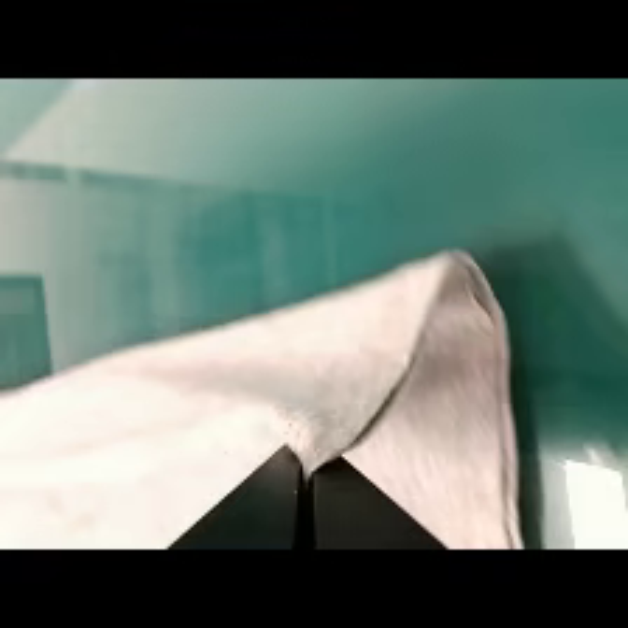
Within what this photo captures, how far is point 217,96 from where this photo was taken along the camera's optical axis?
302mm

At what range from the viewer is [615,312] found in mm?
187

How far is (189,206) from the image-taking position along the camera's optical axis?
0.323m

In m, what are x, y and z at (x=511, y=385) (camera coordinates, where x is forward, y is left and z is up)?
(0.210, -0.078, -0.012)

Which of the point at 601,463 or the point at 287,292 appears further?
the point at 287,292

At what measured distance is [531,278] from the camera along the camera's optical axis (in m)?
0.203

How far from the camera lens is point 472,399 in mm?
211

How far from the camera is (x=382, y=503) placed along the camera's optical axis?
123mm

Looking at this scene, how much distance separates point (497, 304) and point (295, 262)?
0.092 meters

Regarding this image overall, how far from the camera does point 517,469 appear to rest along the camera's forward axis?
0.690ft

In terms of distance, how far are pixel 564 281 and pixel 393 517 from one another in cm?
11.6

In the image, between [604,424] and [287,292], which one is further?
[287,292]

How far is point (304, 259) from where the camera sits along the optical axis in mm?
270

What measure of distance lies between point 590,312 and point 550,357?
0.018 metres

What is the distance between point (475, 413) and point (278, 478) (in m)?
0.101

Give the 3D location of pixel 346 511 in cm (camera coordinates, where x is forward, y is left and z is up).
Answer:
(12.0, -1.4, -3.0)

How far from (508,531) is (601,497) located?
30 mm

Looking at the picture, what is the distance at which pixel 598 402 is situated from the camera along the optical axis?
0.632 feet

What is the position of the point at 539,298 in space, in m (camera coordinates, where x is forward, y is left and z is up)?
(0.202, -0.084, 0.016)

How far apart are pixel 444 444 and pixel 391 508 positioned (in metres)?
0.100
